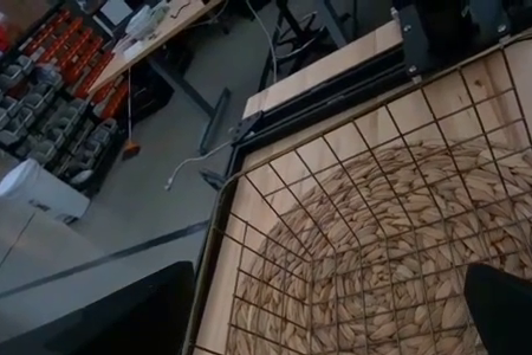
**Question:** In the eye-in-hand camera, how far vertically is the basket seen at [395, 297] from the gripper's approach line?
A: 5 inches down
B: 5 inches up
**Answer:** A

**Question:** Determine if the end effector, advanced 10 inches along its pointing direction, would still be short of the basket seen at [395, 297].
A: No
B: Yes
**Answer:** A

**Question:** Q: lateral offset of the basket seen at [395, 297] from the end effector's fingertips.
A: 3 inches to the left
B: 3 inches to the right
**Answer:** B

